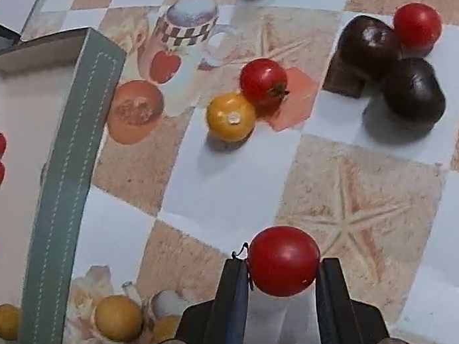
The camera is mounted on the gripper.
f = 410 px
[request] the depth at the yellow tomato @ (231, 116)? No need to be exact. Spell it out.
[reply] Eighteen centimetres
[request] Does the width of the yellow tomato @ (231, 116) exceed 0.94 centimetres?
[reply] Yes
[request] From this vantage point, how far off is the red cherry tomato @ (416, 24)? No need to be exact. Spell it out.
[reply] Fifteen centimetres
[request] Work out how far the yellow tomato @ (231, 116) is from the red cherry tomato @ (416, 24). No need to be exact. Spell it out.
[reply] Nine centimetres
